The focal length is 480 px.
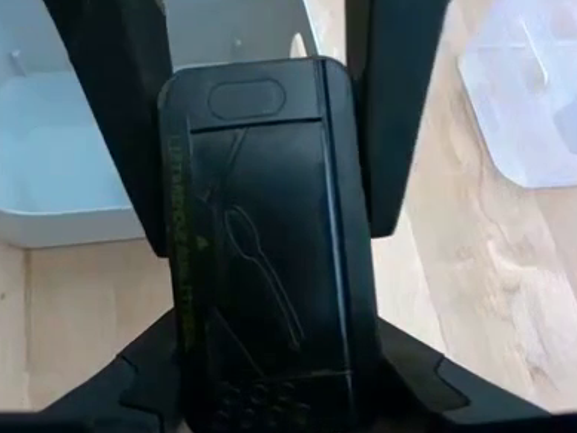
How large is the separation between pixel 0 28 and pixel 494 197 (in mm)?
329

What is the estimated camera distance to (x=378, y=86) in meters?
0.075

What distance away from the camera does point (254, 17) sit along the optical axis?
30.1 centimetres

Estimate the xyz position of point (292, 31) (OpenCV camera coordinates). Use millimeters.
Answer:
(1, -106, 280)

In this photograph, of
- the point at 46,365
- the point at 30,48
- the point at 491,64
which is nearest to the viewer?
the point at 46,365

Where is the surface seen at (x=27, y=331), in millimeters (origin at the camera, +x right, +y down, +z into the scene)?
(-141, 62, 240)

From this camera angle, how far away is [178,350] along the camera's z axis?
0.071 m

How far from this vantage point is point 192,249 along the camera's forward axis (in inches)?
2.74

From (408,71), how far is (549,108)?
1.169 feet

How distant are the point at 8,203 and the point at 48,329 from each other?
3.19 inches

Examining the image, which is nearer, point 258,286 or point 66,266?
point 258,286

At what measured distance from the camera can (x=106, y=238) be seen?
0.261 metres

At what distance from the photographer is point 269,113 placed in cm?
7.3

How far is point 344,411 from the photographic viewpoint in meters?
0.072

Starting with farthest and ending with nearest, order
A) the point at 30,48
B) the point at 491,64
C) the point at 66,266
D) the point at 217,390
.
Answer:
the point at 491,64 > the point at 30,48 > the point at 66,266 > the point at 217,390

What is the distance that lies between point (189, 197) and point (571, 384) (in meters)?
0.307

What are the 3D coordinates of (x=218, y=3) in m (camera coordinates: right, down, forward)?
(-0.043, -0.130, 0.291)

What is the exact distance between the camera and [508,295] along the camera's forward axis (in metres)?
0.313

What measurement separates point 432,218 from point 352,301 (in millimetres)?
264

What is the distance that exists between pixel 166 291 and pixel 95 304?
40mm

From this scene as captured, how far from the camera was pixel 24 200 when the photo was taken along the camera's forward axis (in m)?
0.267

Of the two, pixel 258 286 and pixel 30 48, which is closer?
pixel 258 286

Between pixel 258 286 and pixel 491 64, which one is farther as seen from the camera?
pixel 491 64
